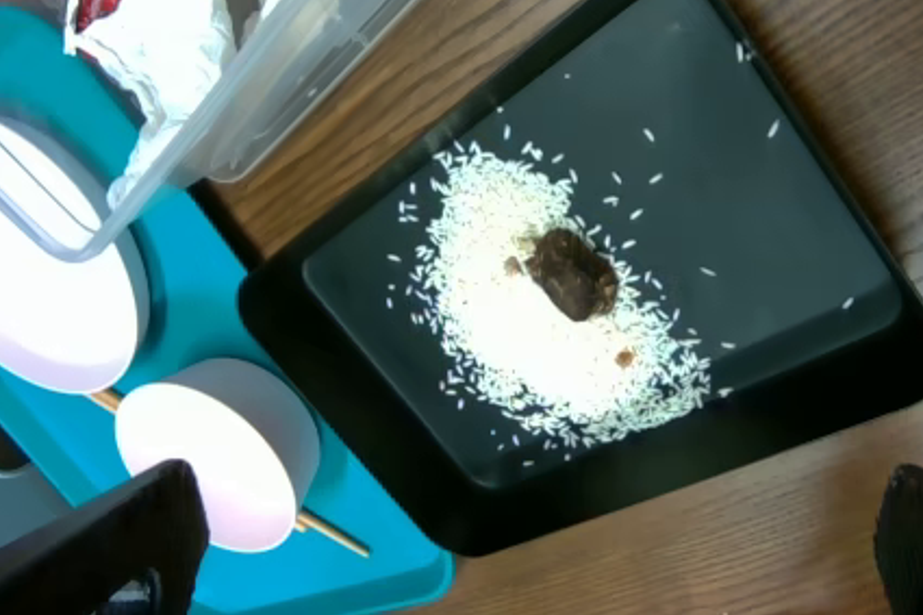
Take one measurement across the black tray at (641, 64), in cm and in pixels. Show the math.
Real size ≈ 19.4 cm
Opposite edges: (448, 116), (726, 470)
Size in the image = sqrt((726 - 448)^2 + (470 - 116)^2) = 450 px
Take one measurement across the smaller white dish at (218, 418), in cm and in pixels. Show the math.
Real size ≈ 10.2 cm
Opposite edges: (154, 383), (298, 505)
Size in the image = sqrt((298 - 154)^2 + (505 - 383)^2) = 189 px
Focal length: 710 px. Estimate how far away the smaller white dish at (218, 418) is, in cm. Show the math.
Distance = focal length * real size / size in the image = 710 * 10.2 / 189 = 38.3 cm
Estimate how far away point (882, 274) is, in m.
0.279
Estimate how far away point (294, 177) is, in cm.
35.1
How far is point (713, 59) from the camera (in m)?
0.264
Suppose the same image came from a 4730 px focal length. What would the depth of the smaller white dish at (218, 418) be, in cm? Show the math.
Distance = focal length * real size / size in the image = 4730 * 10.2 / 189 = 255.3 cm
